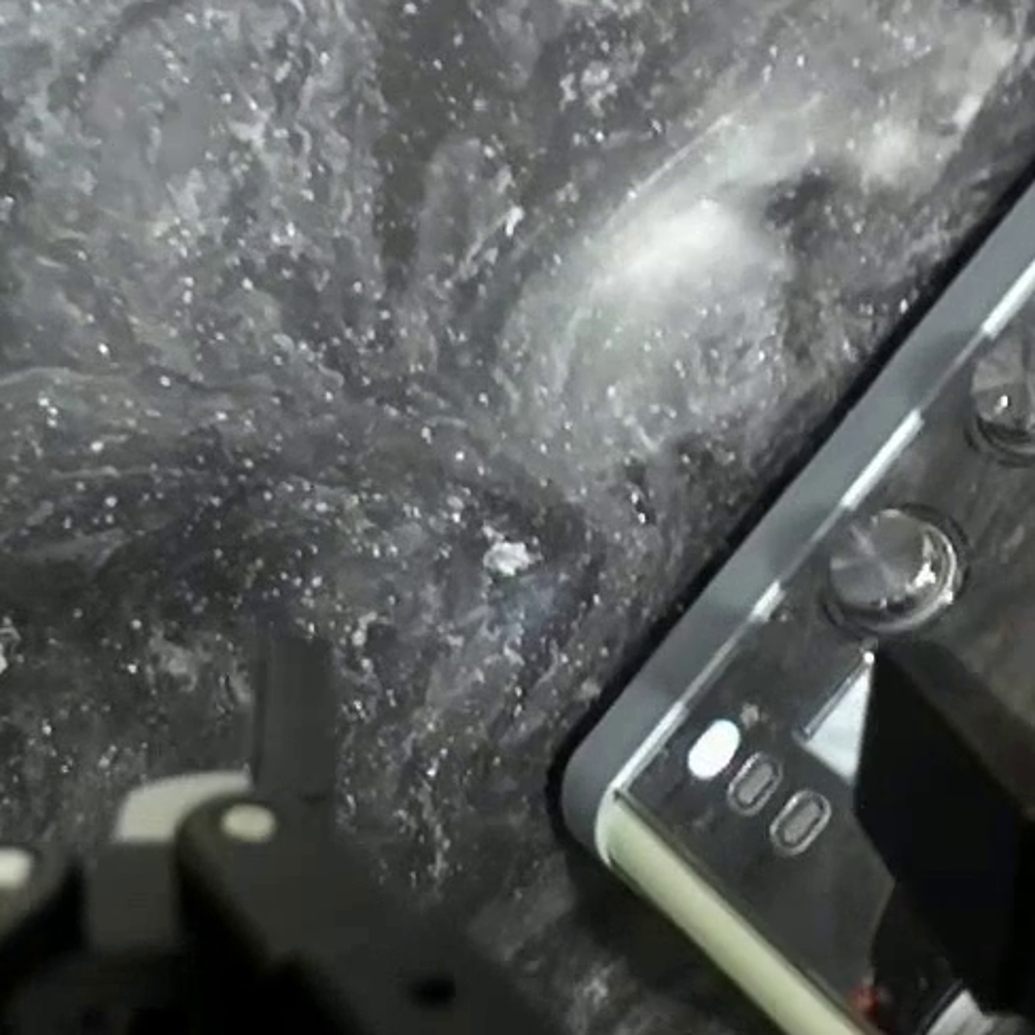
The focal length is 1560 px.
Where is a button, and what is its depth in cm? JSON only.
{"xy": [889, 550], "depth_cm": 38.7}
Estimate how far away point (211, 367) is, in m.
0.35
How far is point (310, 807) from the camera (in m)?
0.13
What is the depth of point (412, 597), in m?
0.40
